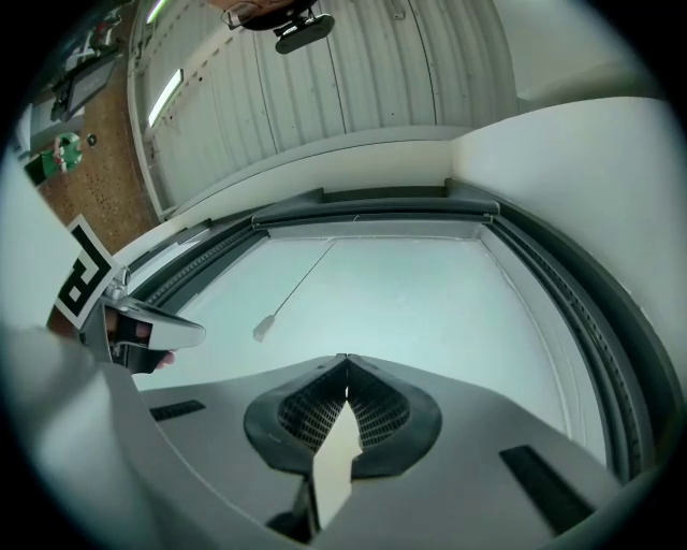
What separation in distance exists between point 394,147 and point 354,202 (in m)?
0.772

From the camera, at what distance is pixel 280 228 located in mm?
572

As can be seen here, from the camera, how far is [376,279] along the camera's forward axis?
322mm

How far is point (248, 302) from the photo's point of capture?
0.321m

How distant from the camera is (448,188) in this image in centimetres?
80.9

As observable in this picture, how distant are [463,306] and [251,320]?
37.4cm

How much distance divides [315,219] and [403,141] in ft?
2.897

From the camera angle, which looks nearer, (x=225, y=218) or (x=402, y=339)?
(x=402, y=339)

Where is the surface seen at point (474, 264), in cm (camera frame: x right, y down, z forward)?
(28.7, -2.6, 30.5)

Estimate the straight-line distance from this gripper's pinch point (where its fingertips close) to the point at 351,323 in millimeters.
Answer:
139

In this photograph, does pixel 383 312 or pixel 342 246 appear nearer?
pixel 383 312

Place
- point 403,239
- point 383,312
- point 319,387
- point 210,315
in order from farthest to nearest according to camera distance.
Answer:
point 403,239
point 210,315
point 383,312
point 319,387

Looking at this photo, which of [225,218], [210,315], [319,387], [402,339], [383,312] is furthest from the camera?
[225,218]

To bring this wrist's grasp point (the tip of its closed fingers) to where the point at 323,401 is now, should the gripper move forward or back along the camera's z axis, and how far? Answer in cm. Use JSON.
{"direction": "back", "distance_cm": 2.9}

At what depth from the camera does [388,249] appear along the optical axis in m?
0.413

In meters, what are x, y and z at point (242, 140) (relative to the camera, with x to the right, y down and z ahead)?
(-1.152, -1.509, 1.283)

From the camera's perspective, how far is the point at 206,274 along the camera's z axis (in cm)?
39.4

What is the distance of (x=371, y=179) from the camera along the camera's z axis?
1.005m

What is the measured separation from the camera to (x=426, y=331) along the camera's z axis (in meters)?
0.208

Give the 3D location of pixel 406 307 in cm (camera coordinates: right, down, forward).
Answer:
(9.7, 5.1, 25.0)

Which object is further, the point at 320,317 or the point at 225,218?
the point at 225,218

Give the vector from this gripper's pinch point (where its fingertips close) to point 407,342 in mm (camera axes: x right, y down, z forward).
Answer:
(89, 35, 95)

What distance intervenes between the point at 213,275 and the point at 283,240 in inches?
11.10

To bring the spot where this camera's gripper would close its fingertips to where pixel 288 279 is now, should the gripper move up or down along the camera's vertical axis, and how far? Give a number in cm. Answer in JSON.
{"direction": "up", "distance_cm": 4.5}

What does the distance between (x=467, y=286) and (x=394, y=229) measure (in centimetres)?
26.5

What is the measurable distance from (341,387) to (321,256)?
375 millimetres

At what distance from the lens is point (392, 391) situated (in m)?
0.063
